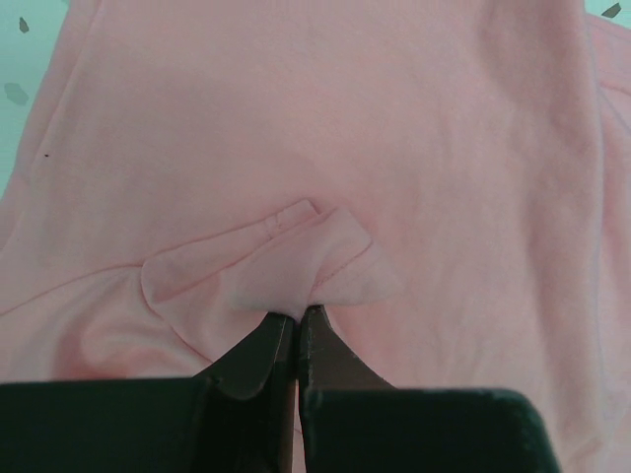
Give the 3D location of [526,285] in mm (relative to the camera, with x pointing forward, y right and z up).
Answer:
(207, 111, -25)

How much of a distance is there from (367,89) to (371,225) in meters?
0.062

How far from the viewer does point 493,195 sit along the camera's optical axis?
0.632 ft

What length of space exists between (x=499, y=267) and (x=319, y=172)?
0.354 ft

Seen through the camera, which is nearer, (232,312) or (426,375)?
(232,312)

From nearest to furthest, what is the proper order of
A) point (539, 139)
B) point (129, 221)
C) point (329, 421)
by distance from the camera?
point (329, 421) → point (129, 221) → point (539, 139)

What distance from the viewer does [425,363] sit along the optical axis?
207 millimetres

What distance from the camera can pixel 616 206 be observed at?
8.09 inches

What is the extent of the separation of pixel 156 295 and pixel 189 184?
0.052 meters

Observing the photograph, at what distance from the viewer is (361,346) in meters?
0.199

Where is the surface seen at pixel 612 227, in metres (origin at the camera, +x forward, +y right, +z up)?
(0.208, 0.159, 0.007)

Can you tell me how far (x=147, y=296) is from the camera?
171 millimetres

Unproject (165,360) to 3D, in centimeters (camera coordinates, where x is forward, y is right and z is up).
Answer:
(17.8, -7.3, -5.6)

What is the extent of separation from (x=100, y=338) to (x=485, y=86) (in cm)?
21.3

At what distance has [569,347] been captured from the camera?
0.220 meters

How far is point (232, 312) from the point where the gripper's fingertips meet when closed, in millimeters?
43

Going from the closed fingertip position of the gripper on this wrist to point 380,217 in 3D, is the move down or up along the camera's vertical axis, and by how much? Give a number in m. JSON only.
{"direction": "up", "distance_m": 0.035}

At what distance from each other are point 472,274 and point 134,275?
16.5 cm

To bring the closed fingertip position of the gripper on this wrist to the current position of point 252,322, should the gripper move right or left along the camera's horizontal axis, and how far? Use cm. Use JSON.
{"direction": "left", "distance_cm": 2.3}

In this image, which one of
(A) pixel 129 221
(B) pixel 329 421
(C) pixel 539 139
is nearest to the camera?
(B) pixel 329 421

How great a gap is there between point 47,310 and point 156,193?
0.071 m

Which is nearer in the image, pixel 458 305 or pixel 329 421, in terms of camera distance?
pixel 329 421

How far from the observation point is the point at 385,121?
17.7 centimetres

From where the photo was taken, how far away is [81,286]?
169mm

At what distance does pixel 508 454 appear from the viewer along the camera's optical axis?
0.099ft

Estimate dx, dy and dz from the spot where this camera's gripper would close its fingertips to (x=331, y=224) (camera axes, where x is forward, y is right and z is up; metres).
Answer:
(0.026, 0.013, 0.031)

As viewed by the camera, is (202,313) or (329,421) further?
(202,313)
